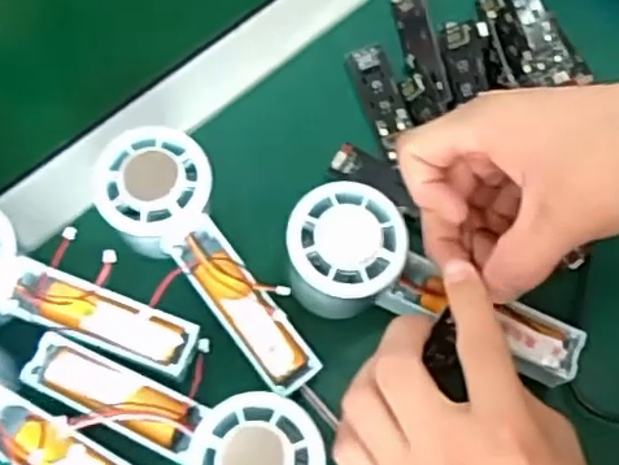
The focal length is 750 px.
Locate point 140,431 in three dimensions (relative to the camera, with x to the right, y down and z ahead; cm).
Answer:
(-7.8, 9.1, 35.2)

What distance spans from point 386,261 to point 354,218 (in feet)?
0.083

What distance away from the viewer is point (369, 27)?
47.0cm

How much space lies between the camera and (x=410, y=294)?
0.374 m

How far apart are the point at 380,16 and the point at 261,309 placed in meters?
0.216

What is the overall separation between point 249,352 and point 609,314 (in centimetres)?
19.4

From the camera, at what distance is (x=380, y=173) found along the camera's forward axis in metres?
0.432

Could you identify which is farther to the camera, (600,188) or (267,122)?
(267,122)

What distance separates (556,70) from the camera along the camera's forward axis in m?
0.452

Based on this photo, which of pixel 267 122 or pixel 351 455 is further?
pixel 267 122

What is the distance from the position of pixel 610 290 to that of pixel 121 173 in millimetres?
269

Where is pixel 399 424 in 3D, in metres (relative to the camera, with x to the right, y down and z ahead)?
(0.036, 0.076, 0.310)

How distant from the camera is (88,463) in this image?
0.345 m

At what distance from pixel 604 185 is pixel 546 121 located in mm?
33

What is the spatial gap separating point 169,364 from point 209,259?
0.054 m

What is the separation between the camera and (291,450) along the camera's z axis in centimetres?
32.4

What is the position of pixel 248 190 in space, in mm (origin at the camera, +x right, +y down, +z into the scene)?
(-36, -25, 435)

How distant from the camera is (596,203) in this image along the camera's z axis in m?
0.296

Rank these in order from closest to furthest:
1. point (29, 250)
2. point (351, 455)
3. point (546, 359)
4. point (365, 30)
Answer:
point (351, 455)
point (546, 359)
point (29, 250)
point (365, 30)

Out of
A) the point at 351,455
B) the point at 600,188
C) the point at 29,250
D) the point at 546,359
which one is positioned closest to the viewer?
the point at 600,188

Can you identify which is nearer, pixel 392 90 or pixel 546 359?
pixel 546 359

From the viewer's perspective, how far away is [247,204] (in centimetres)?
43.1

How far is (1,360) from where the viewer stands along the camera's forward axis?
15.40 inches
